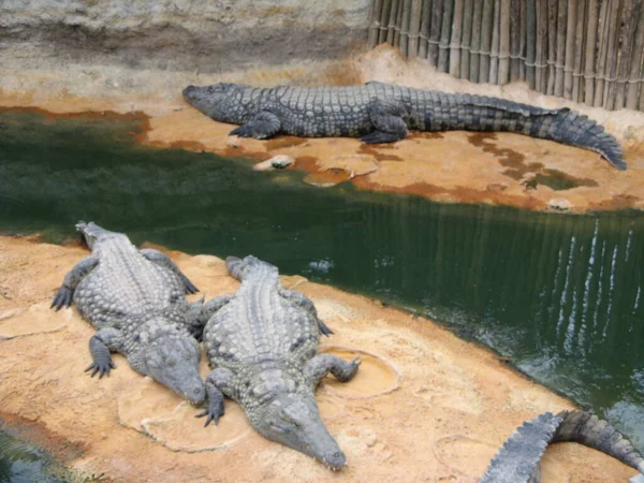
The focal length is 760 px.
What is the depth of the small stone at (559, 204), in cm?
758.2
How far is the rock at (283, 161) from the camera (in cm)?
851.6
